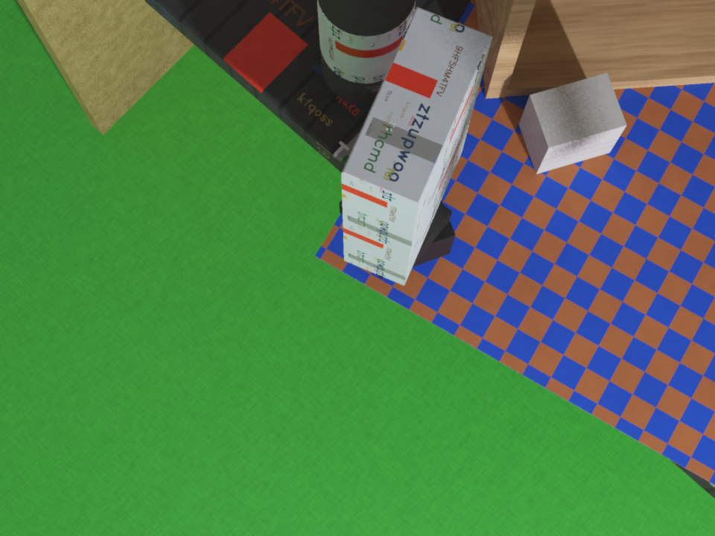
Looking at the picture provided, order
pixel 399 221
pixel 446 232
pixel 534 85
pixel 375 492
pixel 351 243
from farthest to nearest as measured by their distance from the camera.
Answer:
pixel 375 492, pixel 534 85, pixel 446 232, pixel 351 243, pixel 399 221

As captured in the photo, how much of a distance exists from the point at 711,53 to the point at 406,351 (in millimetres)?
768

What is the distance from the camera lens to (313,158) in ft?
5.274

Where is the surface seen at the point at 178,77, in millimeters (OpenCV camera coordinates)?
(-234, -249, 1632)

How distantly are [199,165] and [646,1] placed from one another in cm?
85.3

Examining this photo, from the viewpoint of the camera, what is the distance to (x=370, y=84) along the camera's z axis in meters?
0.816

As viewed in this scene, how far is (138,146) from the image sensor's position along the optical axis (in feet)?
5.284

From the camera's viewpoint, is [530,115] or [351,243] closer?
[351,243]

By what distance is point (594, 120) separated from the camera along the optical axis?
790 mm

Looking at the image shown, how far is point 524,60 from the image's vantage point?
0.844m

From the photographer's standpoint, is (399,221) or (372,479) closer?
(399,221)

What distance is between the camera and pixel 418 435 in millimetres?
1526

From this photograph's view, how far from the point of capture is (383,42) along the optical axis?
2.469 ft

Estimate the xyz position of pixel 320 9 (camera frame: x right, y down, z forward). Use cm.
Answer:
(-2.2, -15.5, 74.6)

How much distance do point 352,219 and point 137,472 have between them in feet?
3.097

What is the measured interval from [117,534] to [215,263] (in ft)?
1.156

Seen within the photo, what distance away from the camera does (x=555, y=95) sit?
0.794 meters
